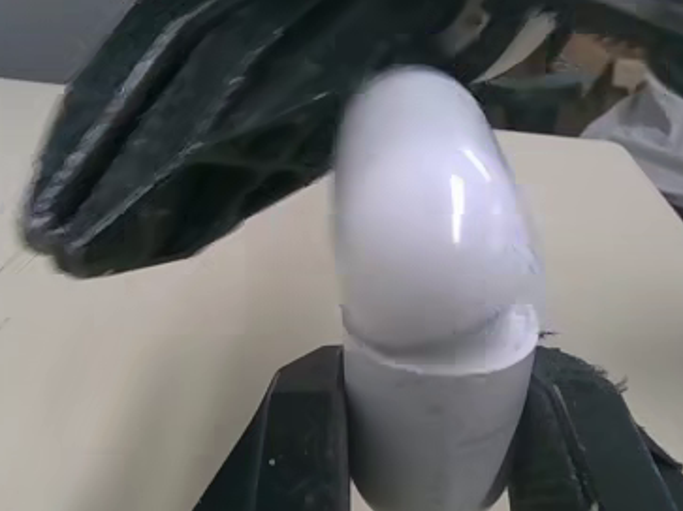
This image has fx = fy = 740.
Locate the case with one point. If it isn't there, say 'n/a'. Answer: (433, 342)
